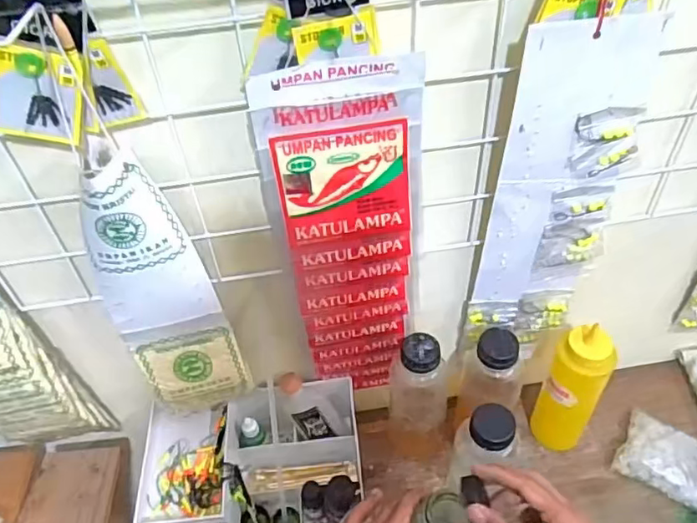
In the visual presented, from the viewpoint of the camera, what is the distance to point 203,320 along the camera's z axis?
0.53 metres

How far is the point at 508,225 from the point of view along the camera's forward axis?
503 millimetres

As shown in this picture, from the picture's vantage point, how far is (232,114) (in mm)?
416

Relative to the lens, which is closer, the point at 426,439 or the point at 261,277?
the point at 261,277

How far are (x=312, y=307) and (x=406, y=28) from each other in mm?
254

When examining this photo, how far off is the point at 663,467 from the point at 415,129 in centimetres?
50.0

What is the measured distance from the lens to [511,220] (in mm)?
498

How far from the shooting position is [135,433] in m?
0.71

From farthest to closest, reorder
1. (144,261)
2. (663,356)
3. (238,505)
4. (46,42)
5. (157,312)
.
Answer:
(663,356) > (238,505) > (157,312) > (144,261) > (46,42)

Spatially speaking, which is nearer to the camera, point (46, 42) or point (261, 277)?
point (46, 42)

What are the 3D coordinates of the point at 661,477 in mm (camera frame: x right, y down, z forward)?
(348, 240, 642)

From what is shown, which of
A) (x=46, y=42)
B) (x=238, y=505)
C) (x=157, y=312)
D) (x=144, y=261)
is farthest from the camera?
(x=238, y=505)

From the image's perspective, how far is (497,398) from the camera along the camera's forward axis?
1.983ft

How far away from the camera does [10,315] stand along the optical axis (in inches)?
19.19

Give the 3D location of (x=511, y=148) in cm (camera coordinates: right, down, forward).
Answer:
(12.4, -8.6, 44.0)

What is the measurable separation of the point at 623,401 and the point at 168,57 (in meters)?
0.71

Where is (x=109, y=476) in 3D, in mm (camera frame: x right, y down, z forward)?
(-255, 230, 617)

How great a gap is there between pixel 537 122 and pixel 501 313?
9.26 inches

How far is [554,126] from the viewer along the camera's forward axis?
16.81 inches

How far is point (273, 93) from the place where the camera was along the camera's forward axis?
38.1 cm

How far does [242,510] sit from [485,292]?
0.35 m

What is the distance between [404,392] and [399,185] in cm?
26.3

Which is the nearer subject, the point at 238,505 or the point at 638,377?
the point at 238,505
